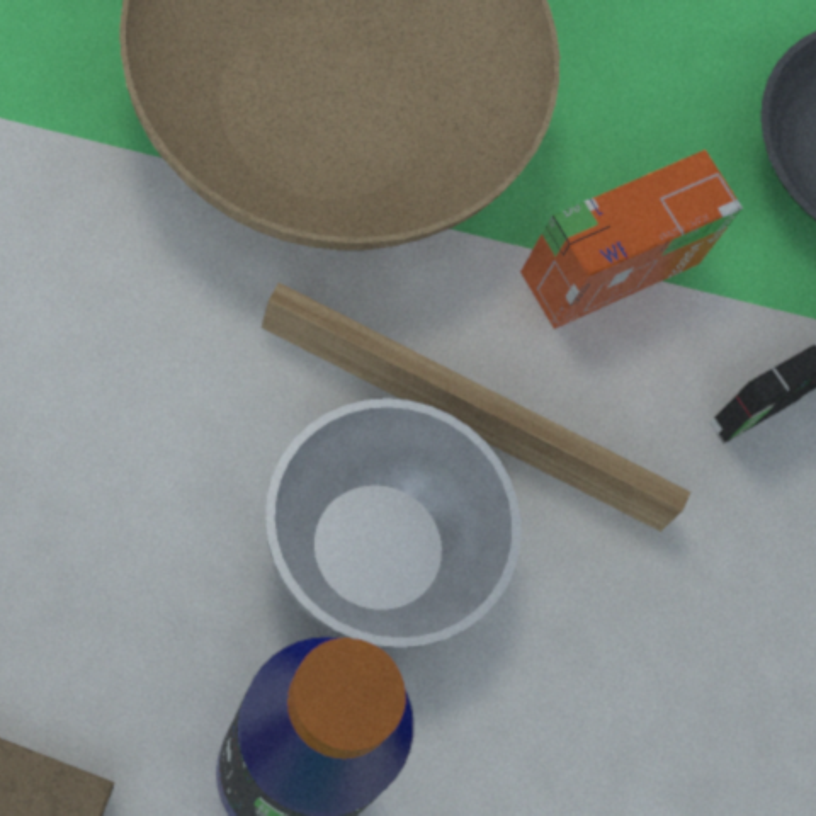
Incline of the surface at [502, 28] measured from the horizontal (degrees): 51
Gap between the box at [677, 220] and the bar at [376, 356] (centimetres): 4
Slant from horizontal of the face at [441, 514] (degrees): 38
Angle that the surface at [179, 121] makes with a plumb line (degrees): 49
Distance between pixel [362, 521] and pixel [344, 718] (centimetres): 16
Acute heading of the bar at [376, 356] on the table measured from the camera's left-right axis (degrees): 25
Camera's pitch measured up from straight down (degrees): 23
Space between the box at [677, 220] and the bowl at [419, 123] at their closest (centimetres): 2
